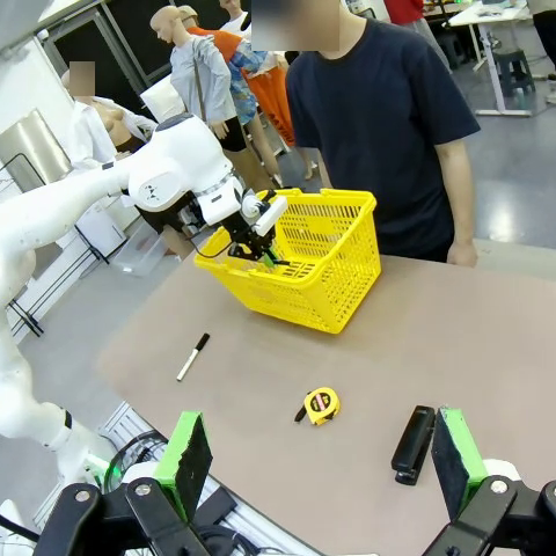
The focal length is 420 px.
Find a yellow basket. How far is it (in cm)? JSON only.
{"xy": [311, 280], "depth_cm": 68.8}
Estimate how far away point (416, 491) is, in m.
0.548
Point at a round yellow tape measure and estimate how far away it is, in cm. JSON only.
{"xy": [321, 405], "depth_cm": 70.4}
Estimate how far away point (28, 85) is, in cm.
304.8
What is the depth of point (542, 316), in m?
0.664
